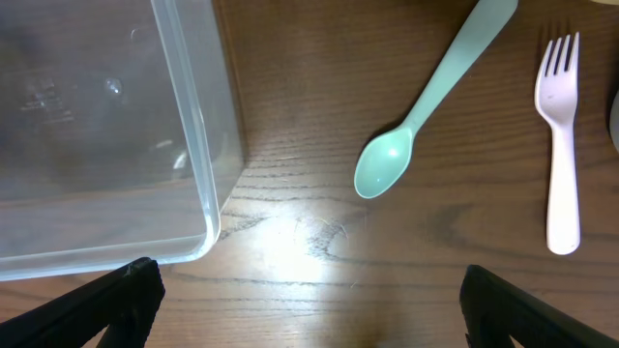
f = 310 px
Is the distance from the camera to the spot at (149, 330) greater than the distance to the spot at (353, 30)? no
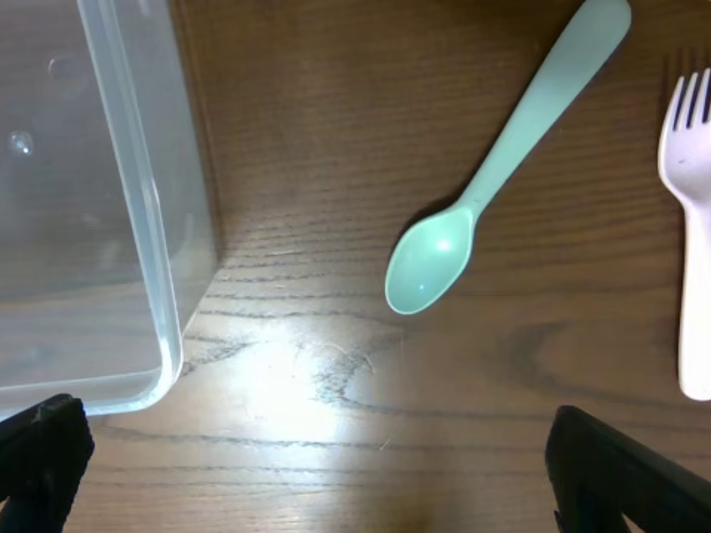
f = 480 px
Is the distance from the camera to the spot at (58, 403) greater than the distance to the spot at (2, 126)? no
